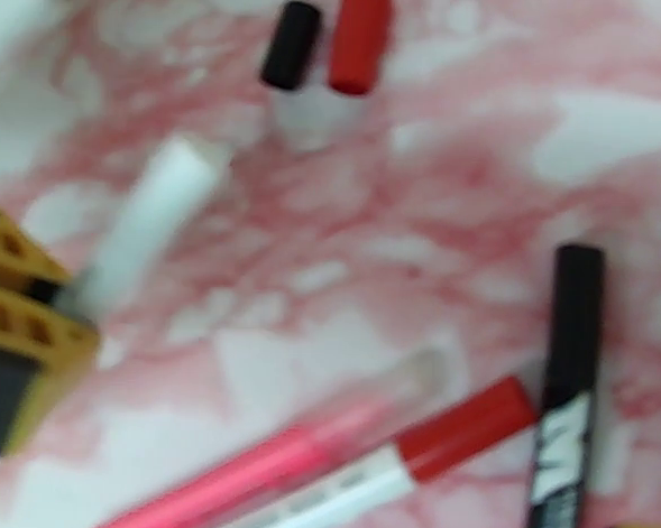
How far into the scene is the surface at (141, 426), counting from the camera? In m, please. The camera is 0.26 m from the surface at (141, 426).
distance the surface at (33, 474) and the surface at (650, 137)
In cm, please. Around 25 cm, point to point.
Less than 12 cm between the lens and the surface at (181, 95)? No
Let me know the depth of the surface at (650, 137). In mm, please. It's roughly 206 mm from the lens.
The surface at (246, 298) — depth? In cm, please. About 25 cm.
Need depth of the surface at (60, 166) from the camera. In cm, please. 30 cm.
